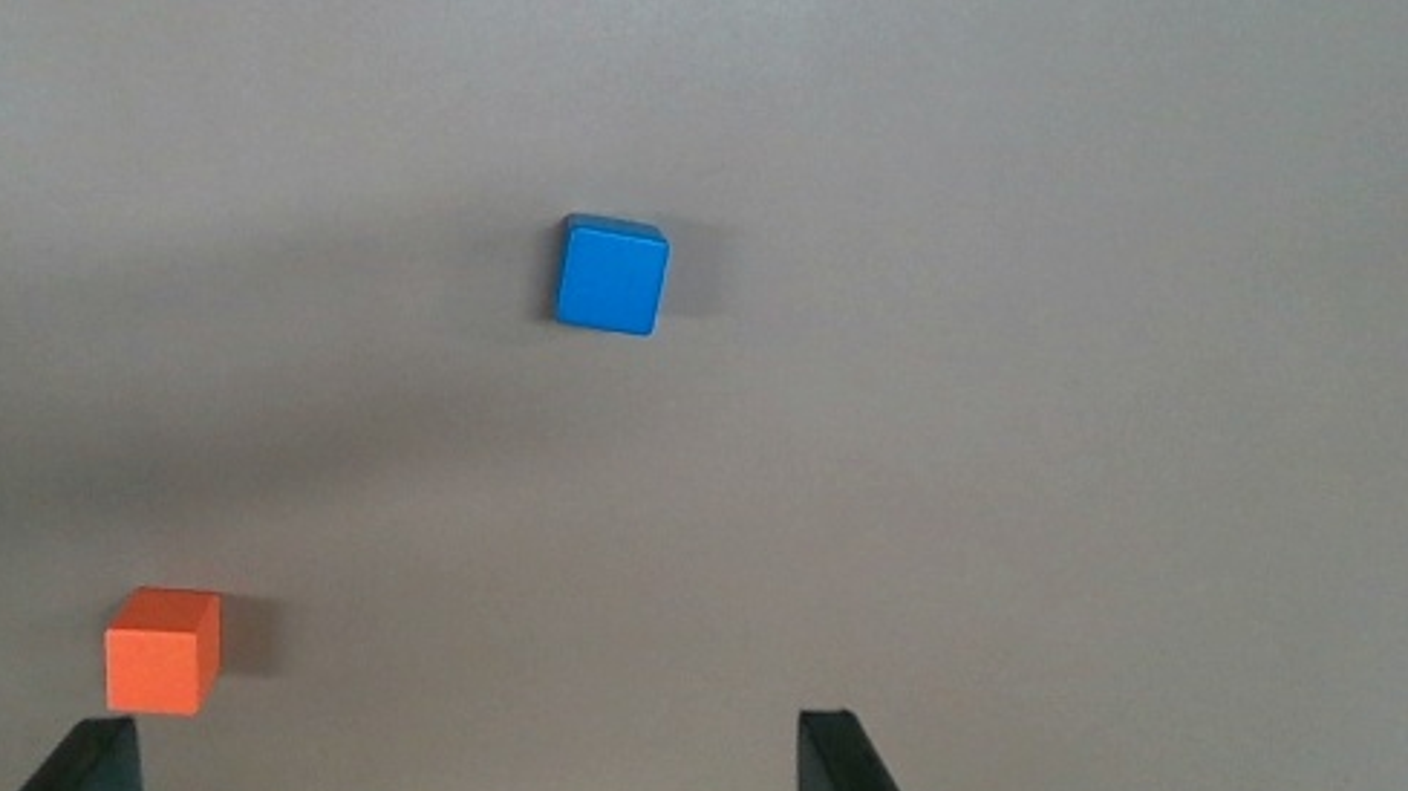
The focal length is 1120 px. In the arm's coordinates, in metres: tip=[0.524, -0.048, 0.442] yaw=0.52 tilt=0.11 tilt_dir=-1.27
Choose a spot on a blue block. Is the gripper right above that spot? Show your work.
Blue block: pixel (610, 290)
Going straight down, the gripper lands at: (535, 247)
Offset right in the image ≈ 0.038 m
Offset up in the image ≈ -0.015 m
Image right, in the arm's axes = (cos(yaw), sin(yaw)) = (cos(0.52), sin(0.52)) = (0.868, 0.497)
Image up, in the arm's axes = (-sin(yaw), cos(yaw)) = (-0.497, 0.868)
Move = offset right × image right + offset up × image up = 0.038 × (0.868, 0.497) + (-0.015) × (-0.497, 0.868) = (0.040, 0.006) m
New position = tip + move = (0.524, -0.048) + (0.040, 0.006) = (0.564, -0.042) m
Length of the move = √(0.040² + 0.006²) = 0.040 m
Lined up (within 0.02 m)? 0.040 ≥ 0.02, so no
